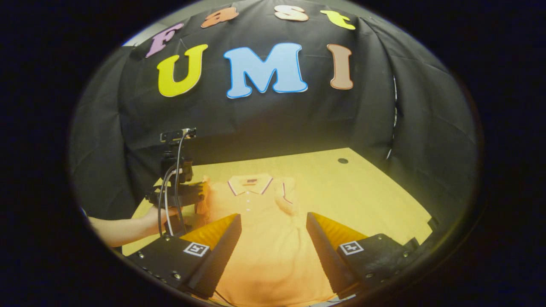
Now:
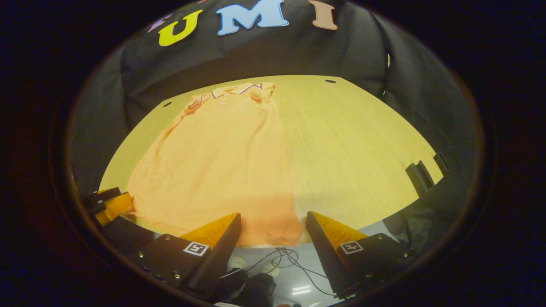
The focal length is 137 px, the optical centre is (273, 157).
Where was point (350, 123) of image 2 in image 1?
[368, 227]
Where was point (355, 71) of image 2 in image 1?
[364, 140]
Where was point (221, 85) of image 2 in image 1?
[235, 169]
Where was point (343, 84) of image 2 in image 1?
[354, 162]
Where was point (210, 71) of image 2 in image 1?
[220, 147]
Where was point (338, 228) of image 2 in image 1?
on the gripper
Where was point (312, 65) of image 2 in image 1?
[324, 141]
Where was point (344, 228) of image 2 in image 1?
on the gripper
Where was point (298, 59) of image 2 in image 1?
[312, 136]
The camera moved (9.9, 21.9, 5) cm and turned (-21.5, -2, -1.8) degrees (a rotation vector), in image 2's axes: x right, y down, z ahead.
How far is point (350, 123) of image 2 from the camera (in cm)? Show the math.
Match in image 1: (368, 227)
Lens distortion: too large to triangulate
Depth by eye ≈ 28.0 cm
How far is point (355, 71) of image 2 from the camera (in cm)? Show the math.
Match in image 1: (364, 140)
Lens distortion: too large to triangulate
Depth by eye ≈ 51.4 cm
